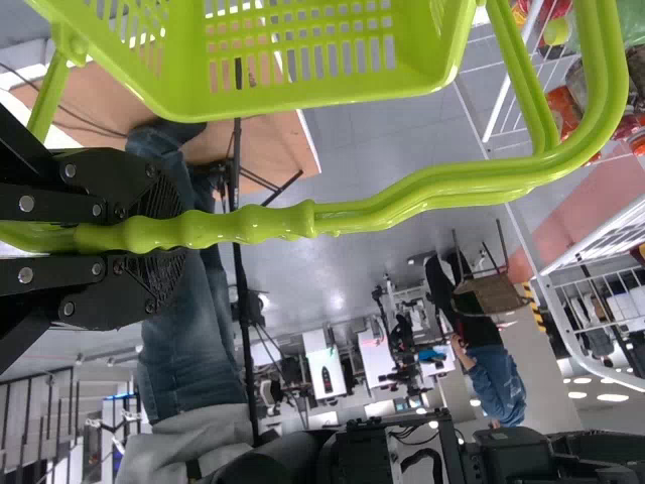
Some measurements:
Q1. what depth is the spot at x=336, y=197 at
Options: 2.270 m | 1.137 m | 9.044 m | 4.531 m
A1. 2.270 m

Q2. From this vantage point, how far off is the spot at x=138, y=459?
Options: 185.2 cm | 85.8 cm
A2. 85.8 cm

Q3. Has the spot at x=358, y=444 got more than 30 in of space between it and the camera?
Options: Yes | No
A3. No

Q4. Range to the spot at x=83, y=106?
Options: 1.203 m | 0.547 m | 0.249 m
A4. 1.203 m

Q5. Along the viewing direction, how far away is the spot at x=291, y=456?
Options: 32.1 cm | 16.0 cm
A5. 32.1 cm

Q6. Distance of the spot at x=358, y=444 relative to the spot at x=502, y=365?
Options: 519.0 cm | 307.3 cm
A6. 307.3 cm

